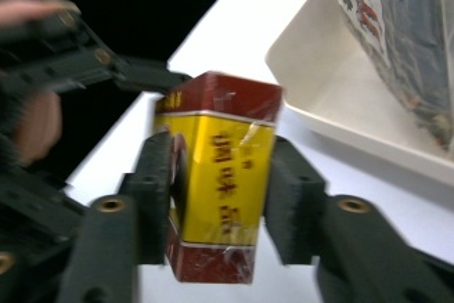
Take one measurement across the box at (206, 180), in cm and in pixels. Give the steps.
Physical size: about 6.9 cm
Opposite edges: (189, 281), (224, 74)
Apparent size = sqrt((224 - 189)^2 + (281 - 74)^2) = 210 px
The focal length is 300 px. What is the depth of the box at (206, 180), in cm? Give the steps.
Depth = focal length * physical size / apparent size = 300 * 6.9 / 210 = 9.9 cm
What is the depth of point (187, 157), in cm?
8.9
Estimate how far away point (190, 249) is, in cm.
9.9
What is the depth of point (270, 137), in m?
0.093
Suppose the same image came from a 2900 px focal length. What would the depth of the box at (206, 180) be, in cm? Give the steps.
Depth = focal length * physical size / apparent size = 2900 * 6.9 / 210 = 95.3 cm
